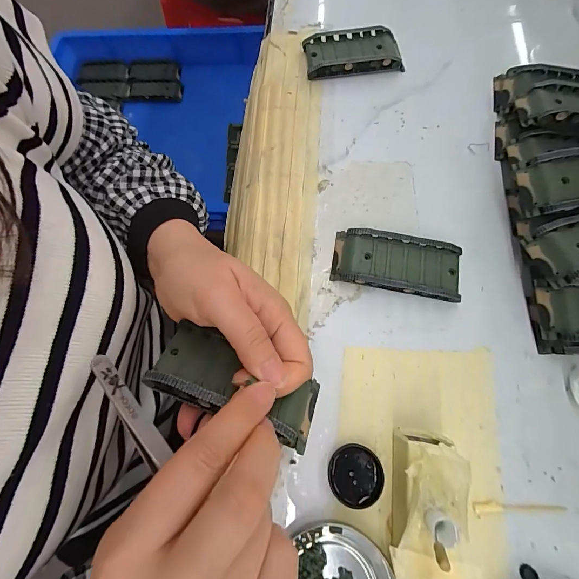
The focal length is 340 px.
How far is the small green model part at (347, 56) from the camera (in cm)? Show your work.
Opposite edges: (305, 57), (398, 47)
Real span ≈ 9.4 cm
Span in pixels = sqrt((398 - 305)^2 + (57 - 47)^2) = 94 px
Depth = focal length * real span / span in pixels = 340 * 9.4 / 94 = 34.0 cm
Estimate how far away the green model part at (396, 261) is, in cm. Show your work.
Opposite edges: (333, 251), (459, 274)
Real span ≈ 10.1 cm
Span in pixels = sqrt((459 - 333)^2 + (274 - 251)^2) = 128 px
Depth = focal length * real span / span in pixels = 340 * 10.1 / 128 = 26.8 cm
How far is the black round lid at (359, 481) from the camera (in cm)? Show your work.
Opposite edges: (356, 443), (356, 510)
Real span ≈ 4.5 cm
Span in pixels = 510 - 443 = 67 px
Depth = focal length * real span / span in pixels = 340 * 4.5 / 67 = 22.8 cm
